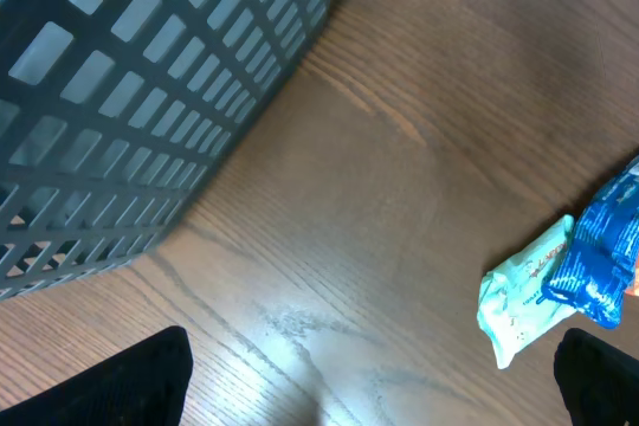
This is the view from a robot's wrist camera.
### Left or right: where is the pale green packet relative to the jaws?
Right

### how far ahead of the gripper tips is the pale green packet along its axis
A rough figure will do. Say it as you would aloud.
Eighteen centimetres

